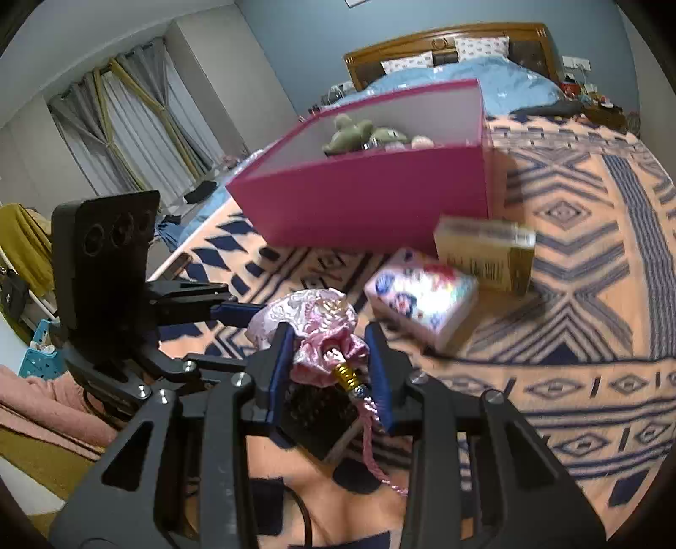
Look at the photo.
Depth to the point at column 401, row 85, please. Use a full sentence.
=> From where the picture was taken, the point at column 401, row 85 is about 120.6 cm away.
Is the point at column 239, row 277 in front of the point at column 222, row 105, as seen from the camera? True or false?
=> true
From the camera's viewpoint, is the point at column 355, row 87 closer in than the point at column 413, row 207? True or false?
=> false
Distance from the point at column 401, row 85 to the point at column 315, row 486? Use a full sentence.
=> The straight-line distance between the point at column 315, row 486 and the point at column 401, row 85 is 166.4 cm.
In this photo, does the point at column 409, row 428 lie less than 4 cm from the point the shot was taken from? True or false?
=> false
Along the viewing direction, how far away is the point at column 315, row 486? Use a full sentence.
=> Looking through the camera, the point at column 315, row 486 is about 12.3 cm away.
